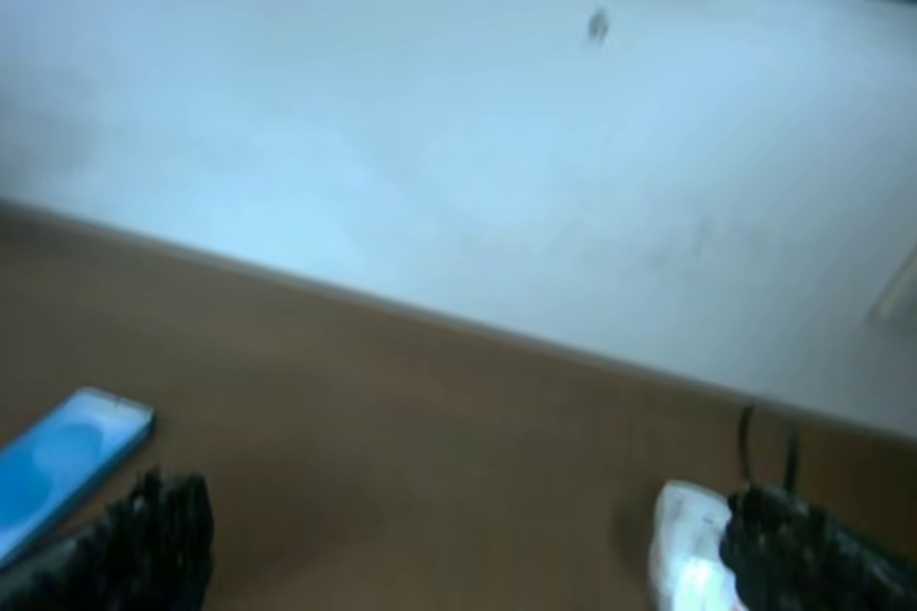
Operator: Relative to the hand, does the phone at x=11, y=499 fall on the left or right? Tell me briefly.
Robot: The phone at x=11, y=499 is positioned to the gripper's left.
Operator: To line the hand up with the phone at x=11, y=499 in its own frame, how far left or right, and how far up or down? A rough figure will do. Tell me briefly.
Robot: The gripper should go 13in left and 8in down.
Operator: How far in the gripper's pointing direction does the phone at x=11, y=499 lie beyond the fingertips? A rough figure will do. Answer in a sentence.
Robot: Projected onto the approach axis, the distance from the fingertips to the phone at x=11, y=499 comes to 8in.
